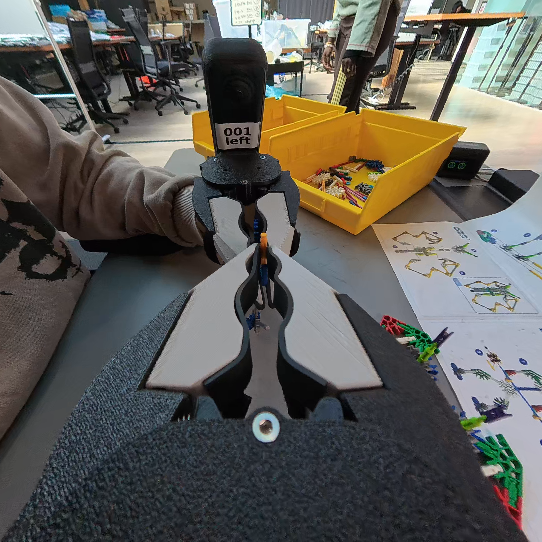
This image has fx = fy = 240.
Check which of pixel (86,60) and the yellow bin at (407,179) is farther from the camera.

pixel (86,60)

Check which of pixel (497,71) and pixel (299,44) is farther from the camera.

pixel (497,71)

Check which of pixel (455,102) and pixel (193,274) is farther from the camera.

pixel (455,102)

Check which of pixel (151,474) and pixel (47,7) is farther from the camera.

pixel (47,7)

